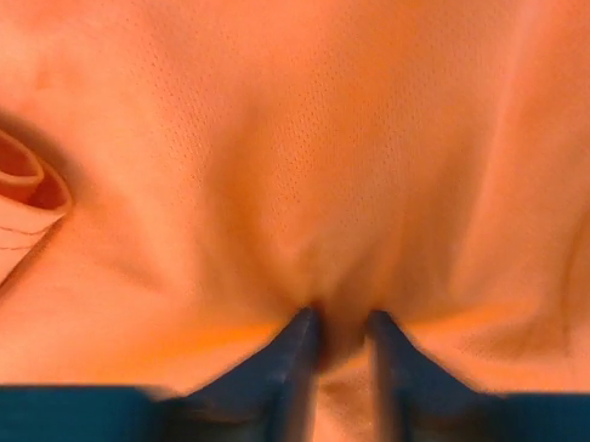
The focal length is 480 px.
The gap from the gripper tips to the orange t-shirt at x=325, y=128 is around 6.1cm.
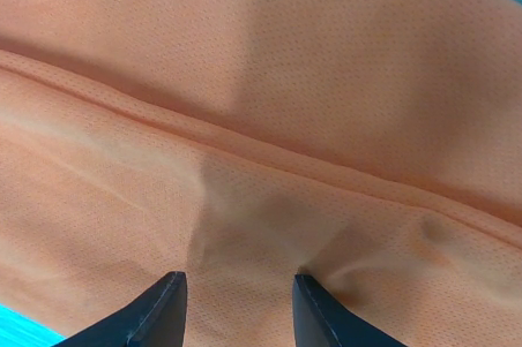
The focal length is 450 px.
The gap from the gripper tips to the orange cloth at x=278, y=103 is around 5.9cm.
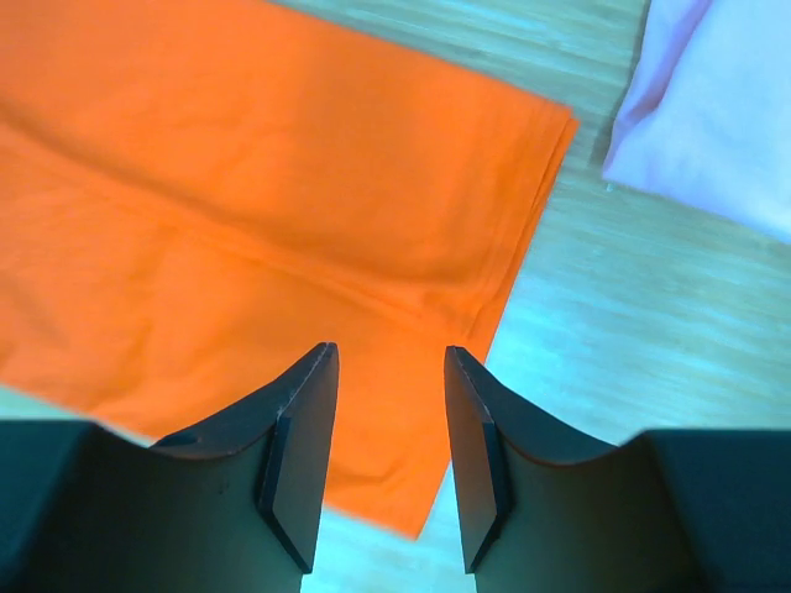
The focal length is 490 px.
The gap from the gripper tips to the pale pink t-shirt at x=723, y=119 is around 21.5cm.
